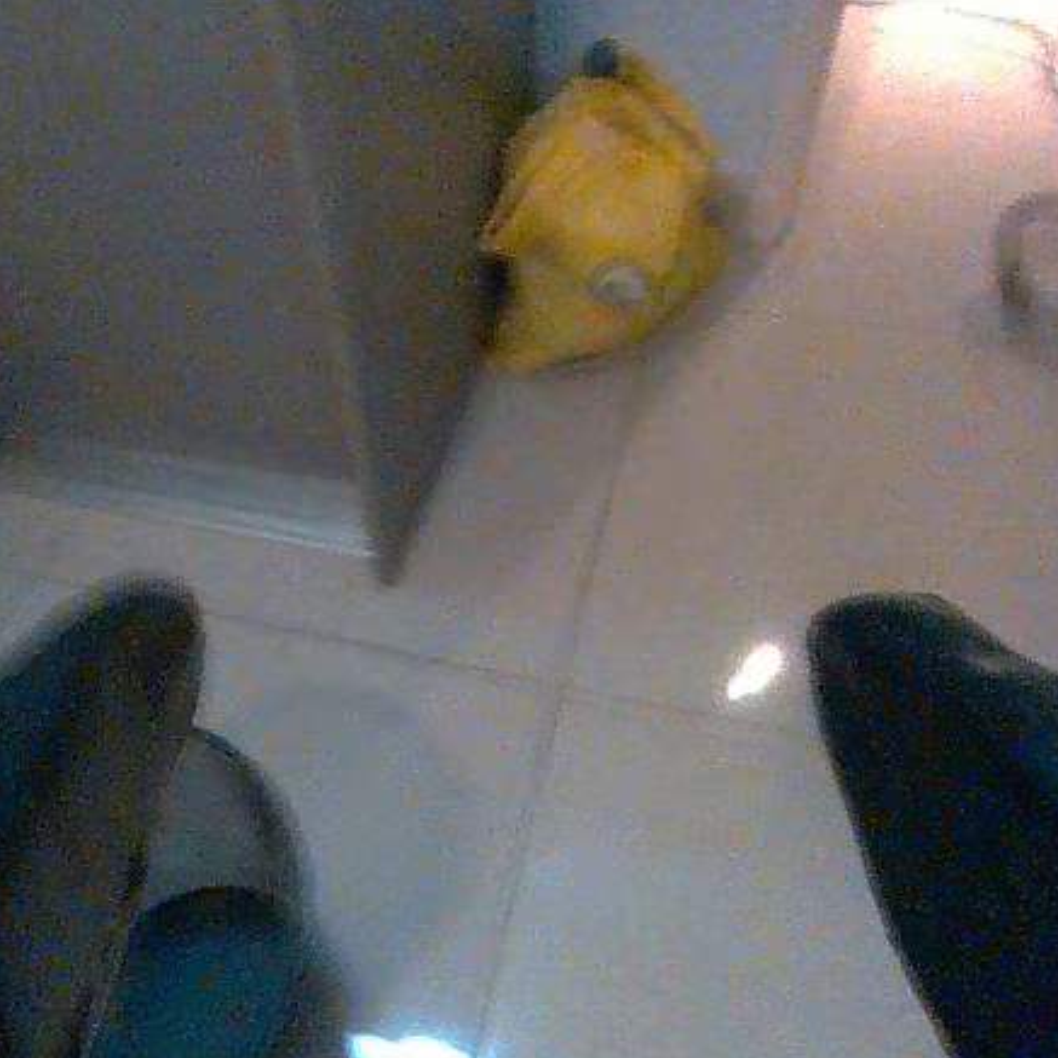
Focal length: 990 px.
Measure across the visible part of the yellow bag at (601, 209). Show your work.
Real size ≈ 31.4 cm
Opposite edges: (588, 53), (613, 352)
Apparent size = √((613 - 588)² + (352 - 53)²) = 300 px
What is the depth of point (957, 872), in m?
0.077
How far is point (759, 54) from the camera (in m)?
1.017
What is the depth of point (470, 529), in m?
0.953
